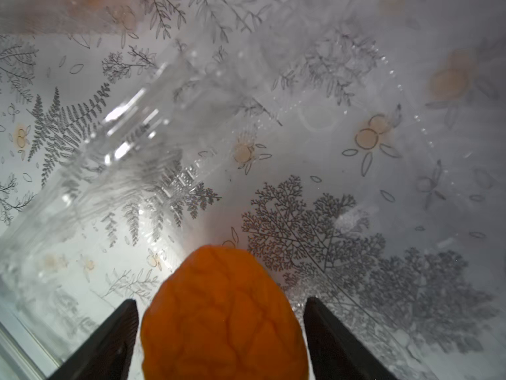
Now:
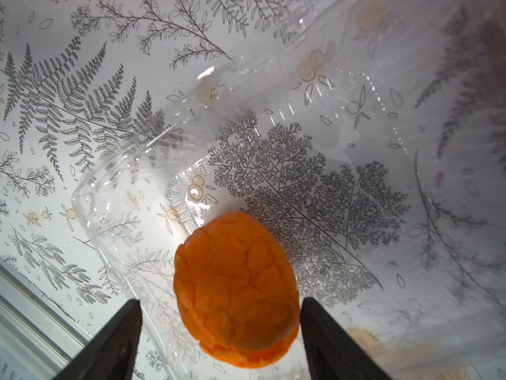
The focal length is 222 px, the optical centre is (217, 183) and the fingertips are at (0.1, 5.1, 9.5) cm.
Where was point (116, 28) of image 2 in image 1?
[148, 77]
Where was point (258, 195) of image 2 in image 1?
[298, 272]
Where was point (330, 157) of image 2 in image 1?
[392, 239]
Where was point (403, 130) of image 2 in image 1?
[491, 217]
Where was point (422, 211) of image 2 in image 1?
out of view
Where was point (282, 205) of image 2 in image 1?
[328, 286]
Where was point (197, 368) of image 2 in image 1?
out of view
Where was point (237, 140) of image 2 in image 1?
[277, 207]
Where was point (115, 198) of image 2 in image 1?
[134, 254]
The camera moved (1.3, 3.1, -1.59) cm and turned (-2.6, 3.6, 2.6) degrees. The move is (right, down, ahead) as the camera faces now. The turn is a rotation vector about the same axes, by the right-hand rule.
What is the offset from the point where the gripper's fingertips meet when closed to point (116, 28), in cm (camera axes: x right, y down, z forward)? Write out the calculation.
Same point in image 1: (148, 77)
Lens distortion: small, but non-square pixels can throw off triangulation
Estimated depth ≈ 14.8 cm
Right of the camera ≈ -6.7 cm
Down from the camera ≈ -9.7 cm
From the fingertips = (right, down, depth) - fingertips = (-6.7, -9.7, 14.8) - (0.1, 5.1, 9.5) = (-6.8, -14.8, 5.3) cm
Would closing now pinch that exact spot? no
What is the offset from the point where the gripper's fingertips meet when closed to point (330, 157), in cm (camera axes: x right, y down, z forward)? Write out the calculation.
Same point in image 1: (392, 239)
Lens distortion: small, but non-square pixels can throw off triangulation
Estimated depth ≈ 13.1 cm
Right of the camera = (x - centre x) × depth / focal length = (330 - 217) × 13.1 / 222 = 6.7 cm
Down from the camera = (y - centre y) × depth / focal length = (157 - 183) × 13.1 / 222 = -1.5 cm
From the fingertips = (right, down, depth) - fingertips = (6.7, -1.5, 13.1) - (0.1, 5.1, 9.5) = (6.6, -6.6, 3.6) cm
Would closing now pinch that exact spot? no
